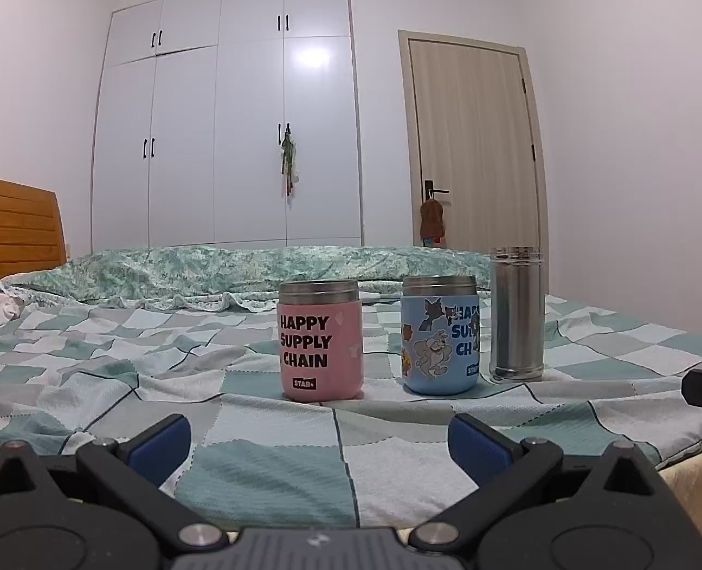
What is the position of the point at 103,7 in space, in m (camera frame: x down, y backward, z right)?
(-2.050, -1.976, -1.694)

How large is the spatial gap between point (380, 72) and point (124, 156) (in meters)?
1.70

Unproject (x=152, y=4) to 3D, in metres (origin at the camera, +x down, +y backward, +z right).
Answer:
(-2.072, -2.139, -1.360)

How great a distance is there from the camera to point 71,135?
191.9cm

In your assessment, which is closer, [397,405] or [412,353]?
[397,405]

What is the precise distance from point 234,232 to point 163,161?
2.167ft

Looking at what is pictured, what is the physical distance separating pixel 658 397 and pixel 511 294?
19.1 centimetres

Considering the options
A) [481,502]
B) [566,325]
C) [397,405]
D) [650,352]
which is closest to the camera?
[481,502]

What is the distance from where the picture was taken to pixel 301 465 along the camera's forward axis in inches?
8.93

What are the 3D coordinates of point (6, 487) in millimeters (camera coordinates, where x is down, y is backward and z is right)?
(45, -59, -79)

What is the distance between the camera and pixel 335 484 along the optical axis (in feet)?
0.68

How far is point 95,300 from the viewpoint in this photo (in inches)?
41.21

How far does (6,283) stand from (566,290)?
279.1 centimetres

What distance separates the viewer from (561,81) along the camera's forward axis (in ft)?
6.82

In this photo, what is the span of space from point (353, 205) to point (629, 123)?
5.328ft

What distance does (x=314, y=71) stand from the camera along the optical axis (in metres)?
2.27

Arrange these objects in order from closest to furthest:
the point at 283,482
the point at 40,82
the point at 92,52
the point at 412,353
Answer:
1. the point at 283,482
2. the point at 412,353
3. the point at 40,82
4. the point at 92,52

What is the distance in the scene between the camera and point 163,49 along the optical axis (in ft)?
7.14

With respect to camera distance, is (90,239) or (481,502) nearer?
(481,502)

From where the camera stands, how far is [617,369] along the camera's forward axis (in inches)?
15.87

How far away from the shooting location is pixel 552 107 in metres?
2.24

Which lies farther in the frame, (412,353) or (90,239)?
(90,239)

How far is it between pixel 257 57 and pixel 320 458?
2594mm
